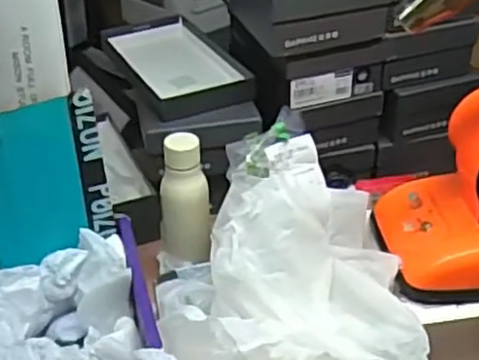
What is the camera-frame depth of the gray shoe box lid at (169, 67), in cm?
117.5
